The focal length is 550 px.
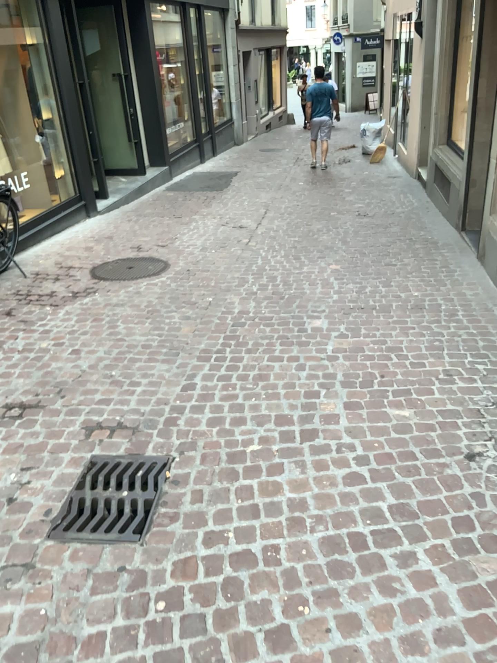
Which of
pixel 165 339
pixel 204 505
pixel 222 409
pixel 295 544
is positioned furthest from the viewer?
pixel 165 339

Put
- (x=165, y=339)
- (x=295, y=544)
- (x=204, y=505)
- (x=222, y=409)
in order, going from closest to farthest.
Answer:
(x=295, y=544) → (x=204, y=505) → (x=222, y=409) → (x=165, y=339)

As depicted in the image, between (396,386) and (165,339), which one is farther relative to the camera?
(165,339)

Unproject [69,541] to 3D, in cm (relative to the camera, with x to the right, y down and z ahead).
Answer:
(-67, 82, 211)

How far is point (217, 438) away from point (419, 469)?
3.06ft

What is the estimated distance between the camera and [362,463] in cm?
238

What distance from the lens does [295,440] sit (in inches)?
102

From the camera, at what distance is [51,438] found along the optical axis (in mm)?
2740

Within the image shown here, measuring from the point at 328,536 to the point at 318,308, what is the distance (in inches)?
88.8

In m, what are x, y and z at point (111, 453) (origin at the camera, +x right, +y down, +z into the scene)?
(-0.64, 0.61, 2.61)

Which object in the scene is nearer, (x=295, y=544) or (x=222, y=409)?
(x=295, y=544)

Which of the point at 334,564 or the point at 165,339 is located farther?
the point at 165,339

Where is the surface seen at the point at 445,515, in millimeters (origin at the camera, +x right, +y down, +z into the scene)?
(731, 705, 2049)

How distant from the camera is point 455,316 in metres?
3.78

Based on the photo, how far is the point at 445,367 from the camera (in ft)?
10.1

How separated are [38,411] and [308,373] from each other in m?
1.49

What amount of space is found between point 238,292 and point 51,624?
3.04 m

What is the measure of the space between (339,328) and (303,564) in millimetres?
2014

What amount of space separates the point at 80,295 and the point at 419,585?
359cm

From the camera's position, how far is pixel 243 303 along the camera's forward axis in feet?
14.1

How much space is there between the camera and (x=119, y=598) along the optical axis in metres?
1.84

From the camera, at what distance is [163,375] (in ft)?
10.7

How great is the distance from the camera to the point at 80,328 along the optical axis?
3.96 m
